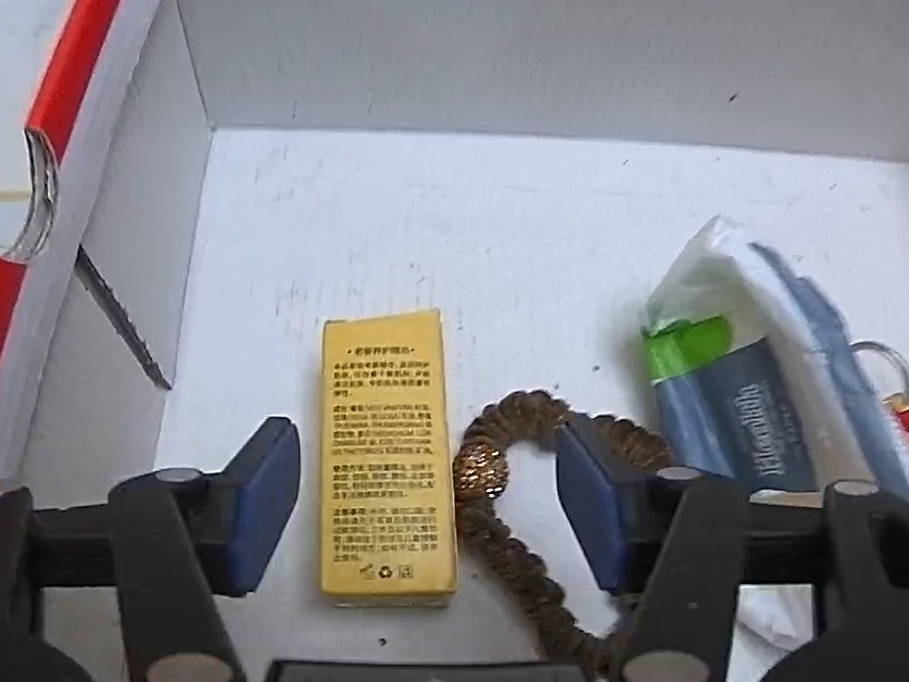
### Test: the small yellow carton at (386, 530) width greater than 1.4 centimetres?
Yes.

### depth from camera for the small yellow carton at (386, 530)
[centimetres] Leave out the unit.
17.9

